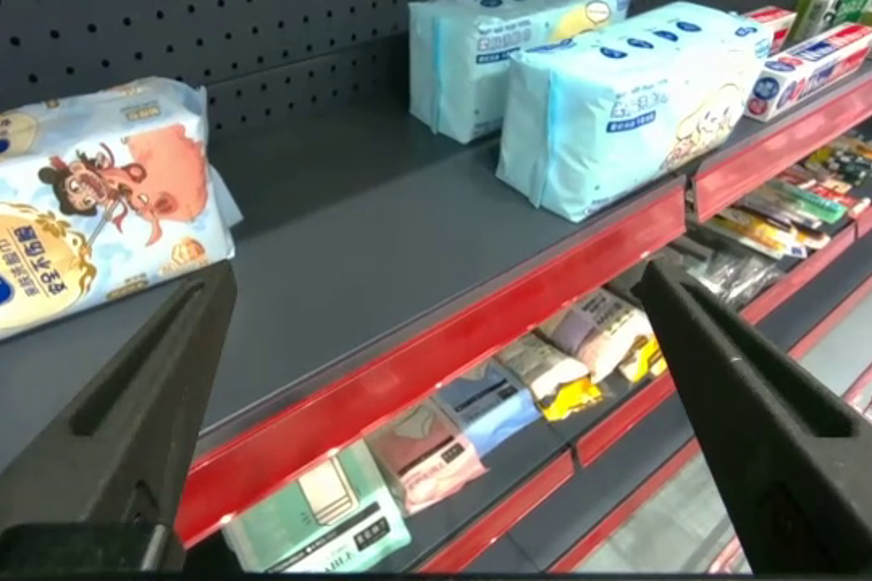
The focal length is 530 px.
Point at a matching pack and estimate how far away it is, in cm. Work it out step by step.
Location: (39, 210)
Edges: (11, 110), (67, 315)
Apparent span = √((67 - 11)² + (315 - 110)²) = 213 px
Real span ≈ 12.1 cm
Distance from the camera = focal length × real span / apparent span = 530 × 12.1 / 213 = 30.1 cm
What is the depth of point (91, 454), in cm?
7.6
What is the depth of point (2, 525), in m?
0.07
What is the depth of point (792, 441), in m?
0.08
